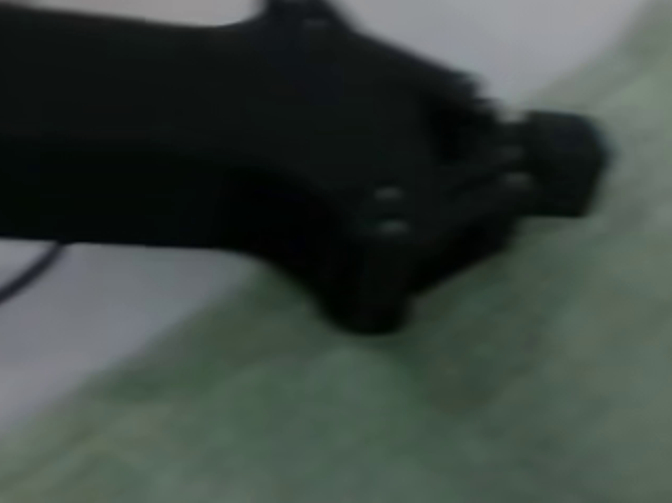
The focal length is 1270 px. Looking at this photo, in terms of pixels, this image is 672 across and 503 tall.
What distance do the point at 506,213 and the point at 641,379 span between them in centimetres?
4.7

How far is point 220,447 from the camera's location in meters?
0.278

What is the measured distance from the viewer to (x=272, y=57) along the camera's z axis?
27.0 cm

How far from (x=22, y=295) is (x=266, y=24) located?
3.62 inches

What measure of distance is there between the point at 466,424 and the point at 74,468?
0.086 m

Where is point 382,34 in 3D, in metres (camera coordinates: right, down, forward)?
(0.013, -0.059, 0.354)

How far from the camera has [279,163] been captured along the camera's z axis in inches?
10.01

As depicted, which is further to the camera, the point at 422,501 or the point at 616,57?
the point at 616,57

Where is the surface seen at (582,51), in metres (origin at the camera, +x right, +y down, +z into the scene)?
(0.066, -0.053, 0.341)

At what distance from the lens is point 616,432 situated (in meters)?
0.266

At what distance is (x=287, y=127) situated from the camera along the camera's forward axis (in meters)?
0.260

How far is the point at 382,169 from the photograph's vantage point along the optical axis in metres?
0.261

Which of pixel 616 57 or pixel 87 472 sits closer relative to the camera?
pixel 87 472

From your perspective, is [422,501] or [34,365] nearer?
[422,501]

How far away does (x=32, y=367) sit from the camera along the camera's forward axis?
0.300 m

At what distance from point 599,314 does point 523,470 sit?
0.043 metres

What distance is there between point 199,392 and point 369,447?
0.138ft

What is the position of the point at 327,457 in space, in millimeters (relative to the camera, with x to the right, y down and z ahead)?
(-2, 44, 273)

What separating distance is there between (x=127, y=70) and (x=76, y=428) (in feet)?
0.270

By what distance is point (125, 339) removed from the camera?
0.988 ft

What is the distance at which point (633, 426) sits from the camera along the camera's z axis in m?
0.267
